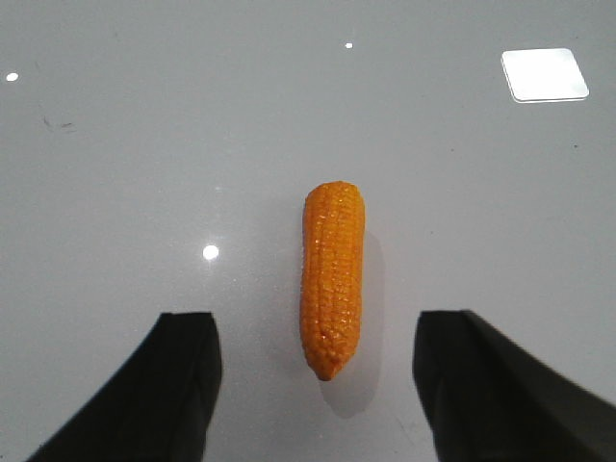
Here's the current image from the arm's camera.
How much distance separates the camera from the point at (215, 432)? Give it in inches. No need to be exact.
Its depth is about 11 inches.
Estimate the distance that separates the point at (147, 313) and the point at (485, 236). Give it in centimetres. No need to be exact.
I get 25 centimetres.
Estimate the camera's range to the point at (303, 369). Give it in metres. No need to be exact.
Approximately 0.31 metres.
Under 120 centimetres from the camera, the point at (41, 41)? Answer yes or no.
yes
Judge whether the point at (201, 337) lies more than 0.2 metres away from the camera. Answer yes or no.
no
